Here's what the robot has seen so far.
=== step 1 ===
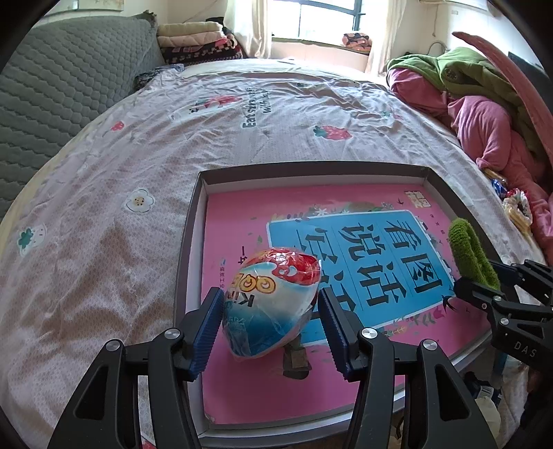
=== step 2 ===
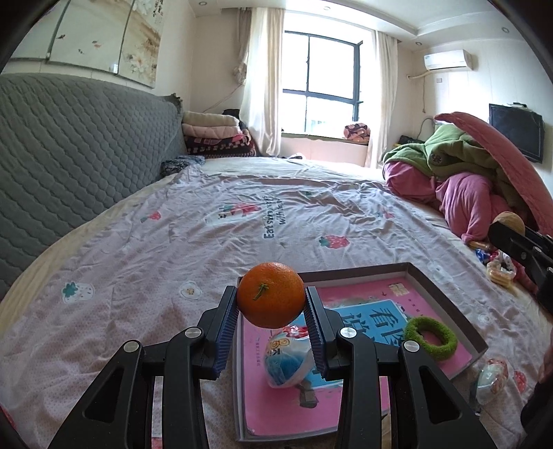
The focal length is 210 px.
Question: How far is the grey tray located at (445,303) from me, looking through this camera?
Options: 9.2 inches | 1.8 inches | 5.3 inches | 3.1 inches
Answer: 9.2 inches

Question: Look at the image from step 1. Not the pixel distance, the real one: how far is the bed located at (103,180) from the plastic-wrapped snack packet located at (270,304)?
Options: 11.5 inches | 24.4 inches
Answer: 11.5 inches

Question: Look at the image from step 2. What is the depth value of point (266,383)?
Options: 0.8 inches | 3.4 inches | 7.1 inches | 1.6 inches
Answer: 7.1 inches

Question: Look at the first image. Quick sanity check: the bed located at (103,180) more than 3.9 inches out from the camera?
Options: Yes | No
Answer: Yes

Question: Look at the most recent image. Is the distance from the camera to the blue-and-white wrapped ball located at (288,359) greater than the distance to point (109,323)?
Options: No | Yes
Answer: No

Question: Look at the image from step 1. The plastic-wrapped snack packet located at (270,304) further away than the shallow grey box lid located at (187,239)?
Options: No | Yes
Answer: No

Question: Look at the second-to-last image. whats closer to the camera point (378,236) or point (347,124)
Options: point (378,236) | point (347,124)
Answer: point (378,236)

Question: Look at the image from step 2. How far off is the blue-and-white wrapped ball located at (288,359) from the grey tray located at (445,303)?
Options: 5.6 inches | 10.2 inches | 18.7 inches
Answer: 10.2 inches

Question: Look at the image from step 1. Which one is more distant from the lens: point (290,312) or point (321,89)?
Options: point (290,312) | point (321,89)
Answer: point (321,89)

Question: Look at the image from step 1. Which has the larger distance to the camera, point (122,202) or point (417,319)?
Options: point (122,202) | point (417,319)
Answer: point (122,202)

